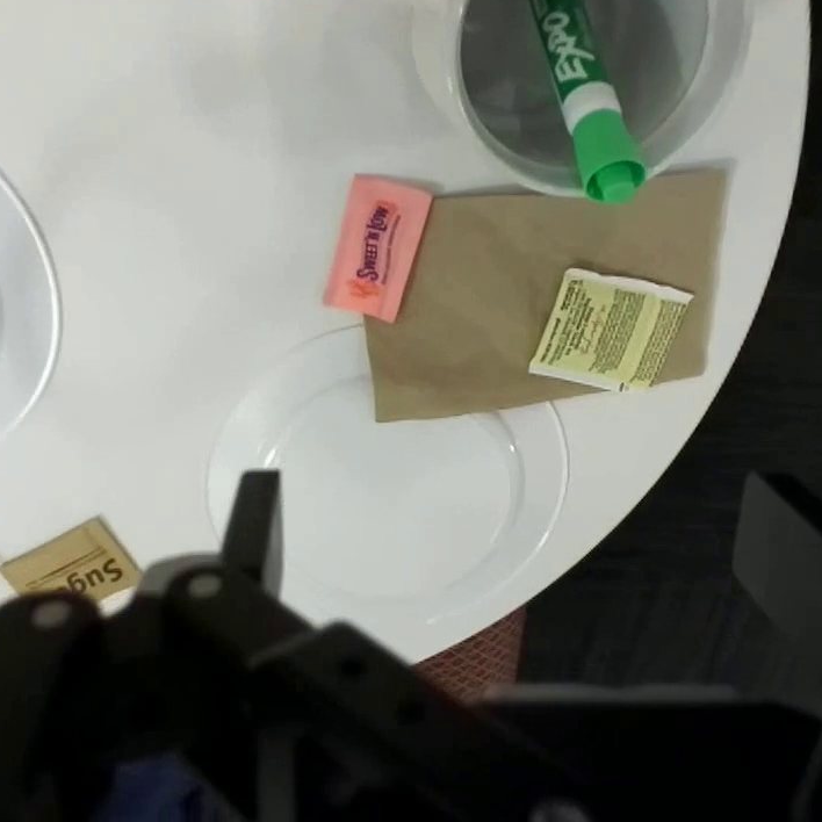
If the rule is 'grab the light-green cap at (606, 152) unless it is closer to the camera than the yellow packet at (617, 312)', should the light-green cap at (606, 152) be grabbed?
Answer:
No
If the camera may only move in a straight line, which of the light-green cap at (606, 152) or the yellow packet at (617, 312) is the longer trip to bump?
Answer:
The yellow packet
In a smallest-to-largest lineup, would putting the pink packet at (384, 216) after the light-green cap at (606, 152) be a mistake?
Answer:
No
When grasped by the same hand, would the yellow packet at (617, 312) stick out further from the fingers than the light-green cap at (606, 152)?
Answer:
Yes
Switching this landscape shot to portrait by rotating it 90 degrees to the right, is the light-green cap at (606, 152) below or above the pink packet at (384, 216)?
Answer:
Below
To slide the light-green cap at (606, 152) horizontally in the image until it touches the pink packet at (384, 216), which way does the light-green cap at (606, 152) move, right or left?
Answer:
Left
